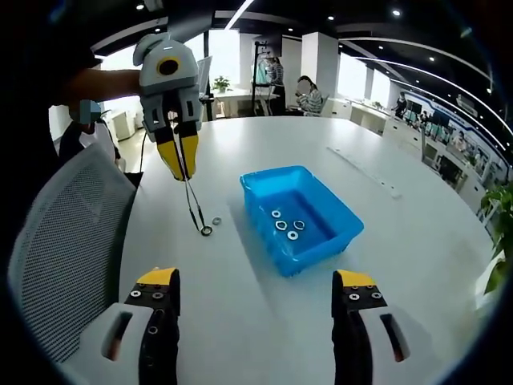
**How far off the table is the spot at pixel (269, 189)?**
Around 1.7 centimeters.

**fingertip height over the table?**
Around 7.0 centimeters.

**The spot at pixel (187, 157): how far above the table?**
Around 12.0 centimeters.

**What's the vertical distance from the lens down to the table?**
Around 19.7 centimeters.

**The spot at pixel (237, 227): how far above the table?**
Around 0.0 centimeters.

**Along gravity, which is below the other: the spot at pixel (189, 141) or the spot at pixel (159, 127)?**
The spot at pixel (189, 141).

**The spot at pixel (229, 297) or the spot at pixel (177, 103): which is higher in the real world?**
The spot at pixel (177, 103).

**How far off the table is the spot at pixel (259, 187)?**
Around 2.6 centimeters.

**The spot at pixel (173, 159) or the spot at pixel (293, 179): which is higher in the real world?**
The spot at pixel (173, 159).

